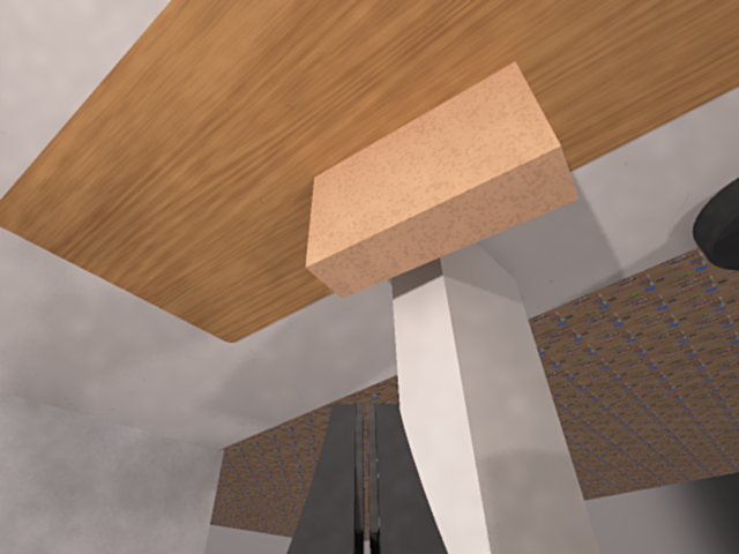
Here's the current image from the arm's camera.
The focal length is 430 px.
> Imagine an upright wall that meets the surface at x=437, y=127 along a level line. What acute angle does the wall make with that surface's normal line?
90 deg
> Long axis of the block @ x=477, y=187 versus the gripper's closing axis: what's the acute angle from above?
33 deg
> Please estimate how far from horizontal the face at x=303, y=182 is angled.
0 deg
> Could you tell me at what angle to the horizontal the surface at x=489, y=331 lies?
90 deg
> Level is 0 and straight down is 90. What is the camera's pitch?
40 deg
